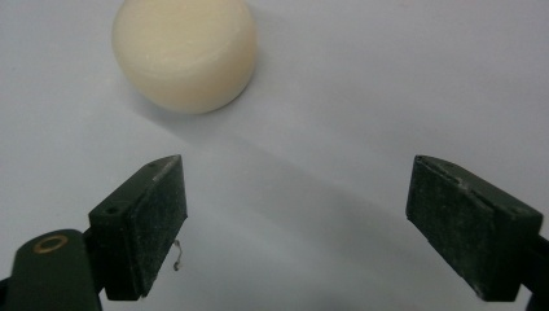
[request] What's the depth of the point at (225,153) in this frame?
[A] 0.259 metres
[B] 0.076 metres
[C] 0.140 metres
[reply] C
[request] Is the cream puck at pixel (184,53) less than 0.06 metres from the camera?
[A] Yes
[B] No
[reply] B
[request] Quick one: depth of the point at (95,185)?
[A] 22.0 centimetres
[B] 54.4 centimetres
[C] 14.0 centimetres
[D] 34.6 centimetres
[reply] C
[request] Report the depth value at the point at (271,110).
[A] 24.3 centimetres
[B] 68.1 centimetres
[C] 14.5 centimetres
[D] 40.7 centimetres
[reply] C
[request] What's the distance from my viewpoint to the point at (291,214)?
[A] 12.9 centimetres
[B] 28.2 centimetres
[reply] A
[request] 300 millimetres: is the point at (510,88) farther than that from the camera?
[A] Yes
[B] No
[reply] B
